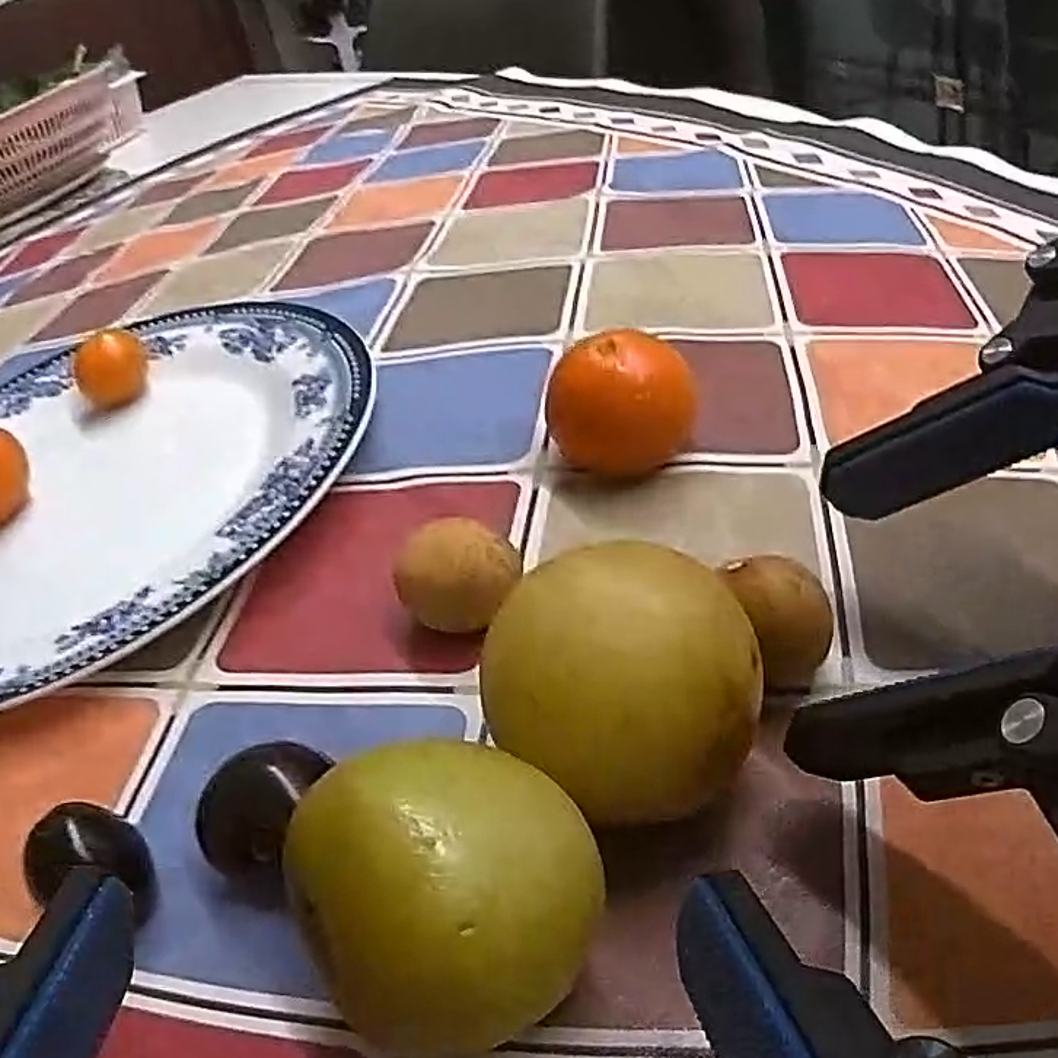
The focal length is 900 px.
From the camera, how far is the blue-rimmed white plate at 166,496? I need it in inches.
10.8 inches
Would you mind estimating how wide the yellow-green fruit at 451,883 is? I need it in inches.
1.6 inches
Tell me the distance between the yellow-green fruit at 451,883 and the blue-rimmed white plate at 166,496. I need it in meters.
0.197 meters
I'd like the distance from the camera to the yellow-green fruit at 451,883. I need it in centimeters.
11.1 centimeters
